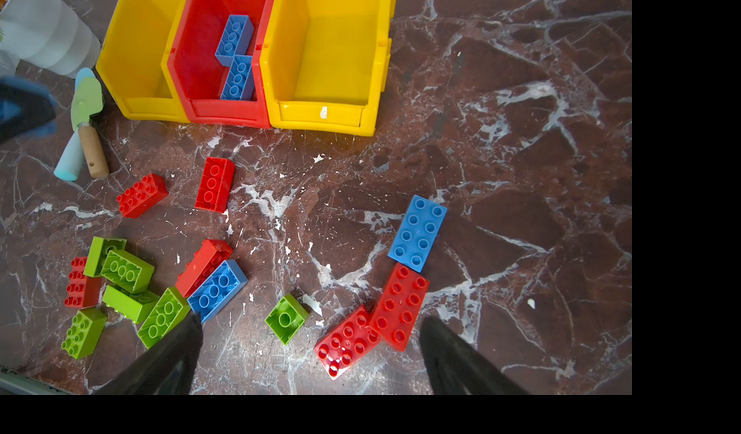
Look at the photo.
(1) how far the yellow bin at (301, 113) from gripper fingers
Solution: About 206 millimetres
